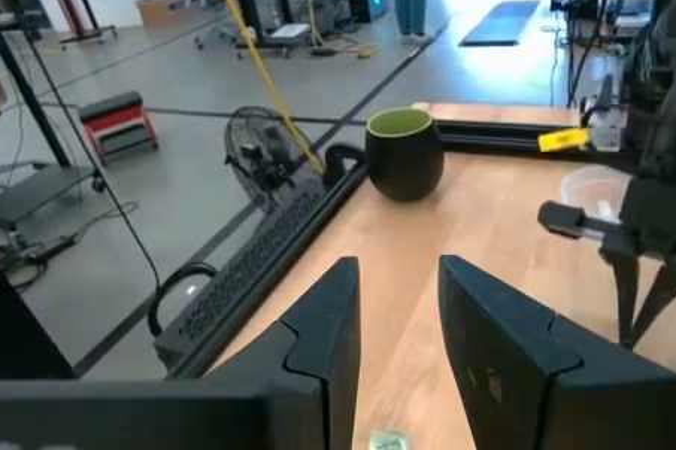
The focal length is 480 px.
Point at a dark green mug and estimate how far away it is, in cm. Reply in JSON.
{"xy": [403, 145], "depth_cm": 58.9}
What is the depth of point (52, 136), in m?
2.721
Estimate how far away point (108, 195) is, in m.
2.679
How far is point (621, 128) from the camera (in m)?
0.631
